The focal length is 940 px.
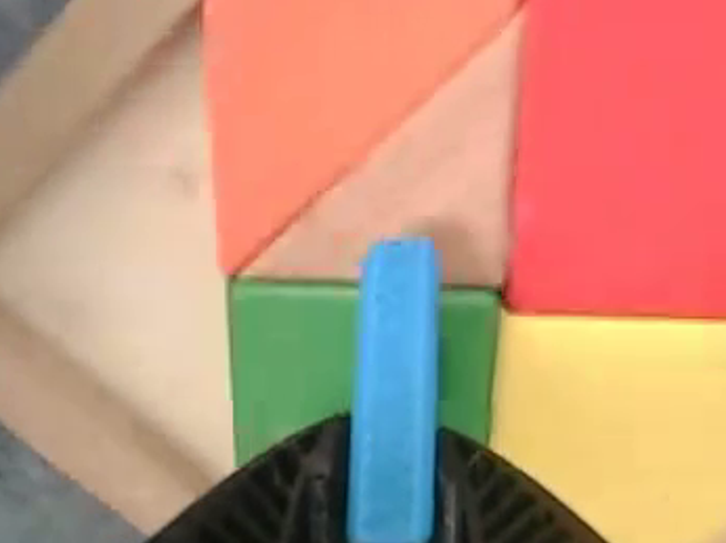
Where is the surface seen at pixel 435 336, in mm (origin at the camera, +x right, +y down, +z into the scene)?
(9, 8, 115)

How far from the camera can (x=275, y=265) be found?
0.124 metres

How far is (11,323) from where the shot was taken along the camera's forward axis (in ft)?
0.440

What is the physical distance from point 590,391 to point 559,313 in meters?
0.013

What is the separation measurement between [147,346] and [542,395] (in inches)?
2.19

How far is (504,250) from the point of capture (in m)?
0.121

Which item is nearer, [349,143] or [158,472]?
[349,143]

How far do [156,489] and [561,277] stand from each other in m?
0.068

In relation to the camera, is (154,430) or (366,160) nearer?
(366,160)

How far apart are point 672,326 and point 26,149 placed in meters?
0.085

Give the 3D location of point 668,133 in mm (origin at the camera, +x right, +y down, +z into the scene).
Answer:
(37, -17, 113)

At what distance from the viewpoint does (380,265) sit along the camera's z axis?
0.118 meters

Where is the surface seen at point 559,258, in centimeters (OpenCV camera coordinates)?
(2.5, -0.2, 11.9)

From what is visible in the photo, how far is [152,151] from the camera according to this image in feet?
0.414

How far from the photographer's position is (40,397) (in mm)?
138

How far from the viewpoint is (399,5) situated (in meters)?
0.110

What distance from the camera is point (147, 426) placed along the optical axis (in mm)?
140

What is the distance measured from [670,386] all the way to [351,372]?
0.143ft

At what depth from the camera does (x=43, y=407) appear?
13.8 centimetres

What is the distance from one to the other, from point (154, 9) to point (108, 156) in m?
0.021

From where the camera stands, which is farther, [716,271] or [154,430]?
[154,430]
